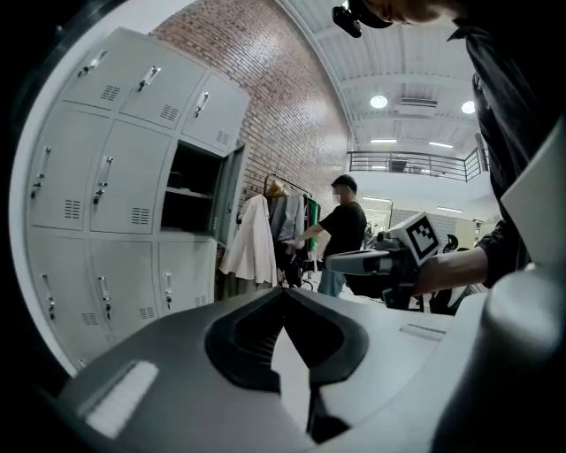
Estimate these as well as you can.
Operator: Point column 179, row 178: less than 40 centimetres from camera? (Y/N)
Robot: N
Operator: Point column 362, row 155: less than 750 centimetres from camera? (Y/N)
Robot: Y
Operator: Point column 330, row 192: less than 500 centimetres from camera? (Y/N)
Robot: Y
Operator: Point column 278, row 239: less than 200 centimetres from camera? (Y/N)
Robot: Y
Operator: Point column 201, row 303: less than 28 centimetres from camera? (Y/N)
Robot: N
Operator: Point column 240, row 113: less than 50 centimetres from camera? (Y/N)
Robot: N
